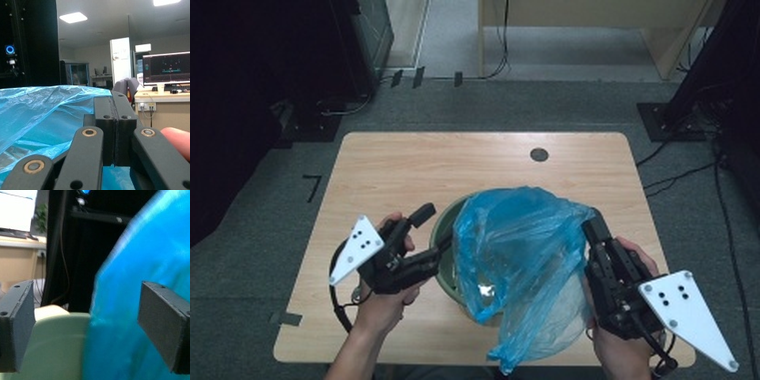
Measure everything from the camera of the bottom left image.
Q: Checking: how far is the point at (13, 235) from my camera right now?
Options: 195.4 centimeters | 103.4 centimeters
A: 195.4 centimeters
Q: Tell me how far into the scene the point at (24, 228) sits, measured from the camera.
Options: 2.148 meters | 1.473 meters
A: 2.148 meters
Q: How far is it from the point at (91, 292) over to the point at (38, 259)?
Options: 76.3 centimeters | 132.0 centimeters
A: 76.3 centimeters
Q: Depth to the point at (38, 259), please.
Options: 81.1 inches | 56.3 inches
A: 81.1 inches
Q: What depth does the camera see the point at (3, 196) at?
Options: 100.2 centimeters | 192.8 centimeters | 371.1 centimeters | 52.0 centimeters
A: 192.8 centimeters
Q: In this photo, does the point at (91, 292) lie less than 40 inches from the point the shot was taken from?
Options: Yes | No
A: No
